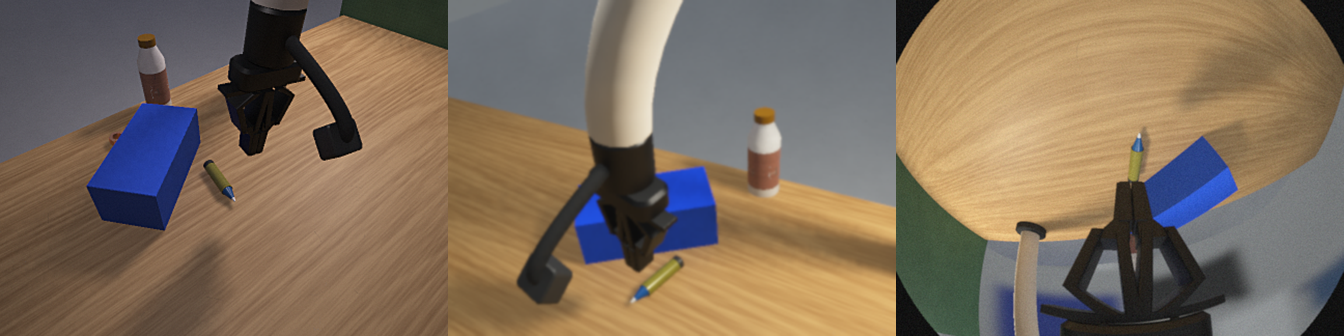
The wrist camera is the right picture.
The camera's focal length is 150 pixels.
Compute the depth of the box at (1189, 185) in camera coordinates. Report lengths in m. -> Somewhere near 0.195 m.
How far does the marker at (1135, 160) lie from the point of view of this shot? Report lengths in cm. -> Depth: 20.6 cm.
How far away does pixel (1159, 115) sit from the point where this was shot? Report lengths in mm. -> 183 mm.
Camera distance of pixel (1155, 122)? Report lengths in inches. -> Looks like 7.5 in.
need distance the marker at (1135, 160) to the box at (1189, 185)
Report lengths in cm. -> Best guess: 8.3 cm.
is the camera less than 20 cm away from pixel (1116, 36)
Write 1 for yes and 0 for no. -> 1
